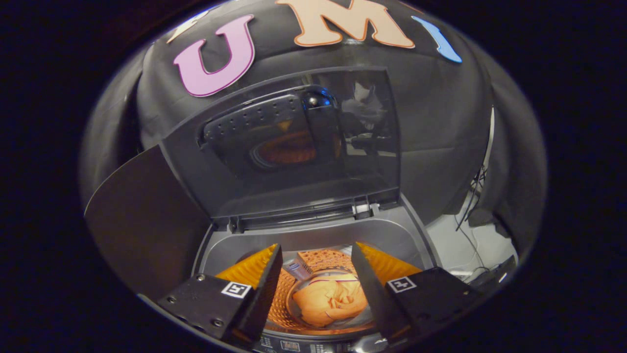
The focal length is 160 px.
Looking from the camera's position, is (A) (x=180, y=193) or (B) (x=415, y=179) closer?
(A) (x=180, y=193)

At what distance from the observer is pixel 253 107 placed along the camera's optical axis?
0.162 meters

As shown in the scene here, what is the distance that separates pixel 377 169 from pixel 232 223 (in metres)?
0.277

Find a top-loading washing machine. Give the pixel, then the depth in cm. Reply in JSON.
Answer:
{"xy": [313, 232], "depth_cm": 24.0}

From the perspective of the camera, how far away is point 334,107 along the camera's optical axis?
16.7cm

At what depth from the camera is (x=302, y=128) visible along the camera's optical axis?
0.600 ft

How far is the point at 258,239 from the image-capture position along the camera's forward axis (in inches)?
9.78

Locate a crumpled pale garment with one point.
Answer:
[330, 299]

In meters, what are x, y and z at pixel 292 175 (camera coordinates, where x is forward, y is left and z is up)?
(0.227, 0.034, 0.012)

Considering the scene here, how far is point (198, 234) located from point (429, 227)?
1.038 metres

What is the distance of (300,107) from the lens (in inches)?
6.54

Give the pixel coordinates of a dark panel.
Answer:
(147, 225)

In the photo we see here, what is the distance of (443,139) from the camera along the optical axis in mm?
378

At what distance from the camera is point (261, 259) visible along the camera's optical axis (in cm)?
11.6

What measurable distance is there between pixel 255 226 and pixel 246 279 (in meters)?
0.203

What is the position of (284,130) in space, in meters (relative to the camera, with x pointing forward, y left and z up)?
(0.183, 0.039, 0.074)

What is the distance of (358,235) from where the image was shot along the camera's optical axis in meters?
0.232

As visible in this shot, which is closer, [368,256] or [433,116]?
[368,256]

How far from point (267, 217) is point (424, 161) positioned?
48.3 cm

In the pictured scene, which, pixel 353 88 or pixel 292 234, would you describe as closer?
pixel 353 88
